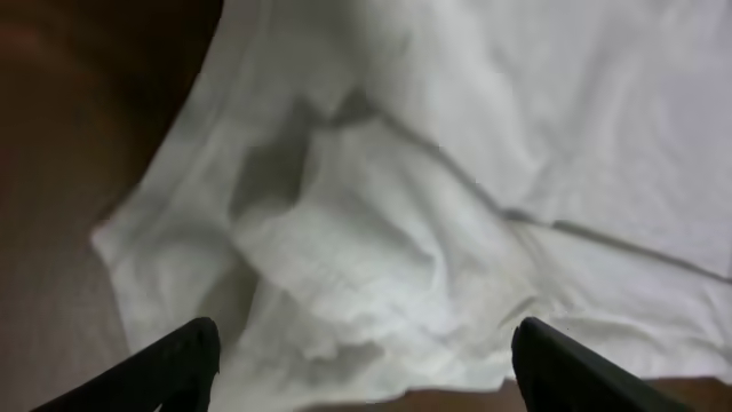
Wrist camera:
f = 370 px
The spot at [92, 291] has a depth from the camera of 15.2 centimeters.
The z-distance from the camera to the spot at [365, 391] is 21.8 centimeters.
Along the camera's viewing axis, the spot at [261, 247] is 18.1 centimeters out.
